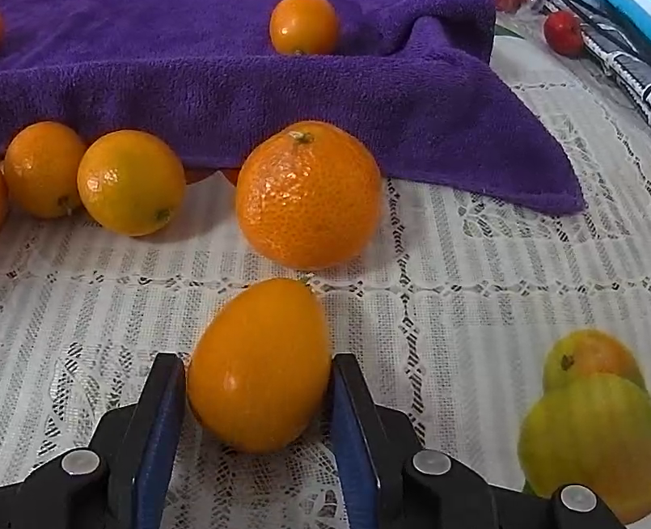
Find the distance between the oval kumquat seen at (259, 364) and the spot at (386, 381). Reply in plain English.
The Euclidean distance from the oval kumquat seen at (259, 364) to the spot at (386, 381) measures 43 mm.
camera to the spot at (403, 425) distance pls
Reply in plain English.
The spot at (403, 425) sits 90 mm from the camera.
